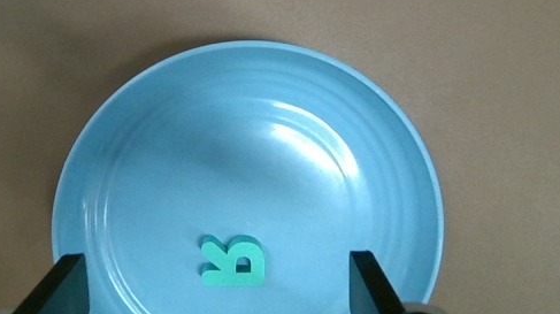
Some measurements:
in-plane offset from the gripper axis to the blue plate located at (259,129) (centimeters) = 2 to the right and 3 up
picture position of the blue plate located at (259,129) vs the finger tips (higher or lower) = higher
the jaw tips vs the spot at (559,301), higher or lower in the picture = higher
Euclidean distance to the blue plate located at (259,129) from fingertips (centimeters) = 9
